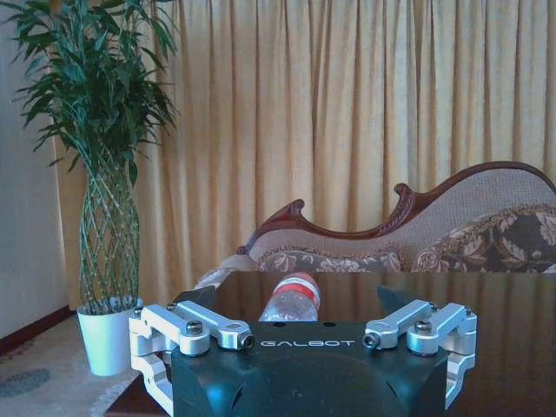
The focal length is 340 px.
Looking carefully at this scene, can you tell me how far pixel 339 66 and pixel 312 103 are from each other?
311mm

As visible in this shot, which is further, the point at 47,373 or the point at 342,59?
the point at 342,59

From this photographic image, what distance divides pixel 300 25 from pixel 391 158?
3.571 ft

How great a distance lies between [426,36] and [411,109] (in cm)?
48.9

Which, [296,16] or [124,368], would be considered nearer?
[124,368]

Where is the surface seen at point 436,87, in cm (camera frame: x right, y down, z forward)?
(104.4, -84.3, 227.4)

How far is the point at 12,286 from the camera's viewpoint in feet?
7.03

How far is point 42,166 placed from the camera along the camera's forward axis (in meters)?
2.38

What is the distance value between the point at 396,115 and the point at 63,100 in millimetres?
1930

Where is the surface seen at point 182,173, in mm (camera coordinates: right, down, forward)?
(-700, -285, 2435)

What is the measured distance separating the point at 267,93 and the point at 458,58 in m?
1.29

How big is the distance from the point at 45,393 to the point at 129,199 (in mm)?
1029

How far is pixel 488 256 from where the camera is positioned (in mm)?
1523

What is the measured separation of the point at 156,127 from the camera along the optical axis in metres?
2.43

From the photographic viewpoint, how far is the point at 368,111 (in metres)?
2.31

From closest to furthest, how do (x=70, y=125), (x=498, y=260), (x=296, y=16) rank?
(x=498, y=260), (x=70, y=125), (x=296, y=16)

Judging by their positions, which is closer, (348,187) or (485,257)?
(485,257)

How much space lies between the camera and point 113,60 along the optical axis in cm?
172.3

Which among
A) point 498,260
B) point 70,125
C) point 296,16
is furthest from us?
point 296,16

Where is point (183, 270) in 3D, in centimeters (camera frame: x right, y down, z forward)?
(-70.4, 41.8, 249.1)

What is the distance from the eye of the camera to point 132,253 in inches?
76.53

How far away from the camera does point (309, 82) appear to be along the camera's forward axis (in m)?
2.31

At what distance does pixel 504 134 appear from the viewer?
2.27 m
